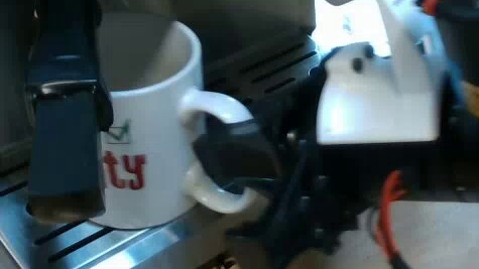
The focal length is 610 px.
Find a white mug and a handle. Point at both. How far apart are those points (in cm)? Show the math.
White mug: pixel (148, 52), depth ≈ 33.9 cm
Handle: pixel (196, 103), depth ≈ 30.4 cm
Difference across the image ≈ 4.7 cm
Depth difference = 33.9 - 30.4 = 3.5 cm
Straight-line distance = √(difference across the image² + depth difference²) = √(4.7² + 3.5²) = 5.9 cm
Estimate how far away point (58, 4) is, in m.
0.245
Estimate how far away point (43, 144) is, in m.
0.193
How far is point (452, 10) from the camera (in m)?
0.167
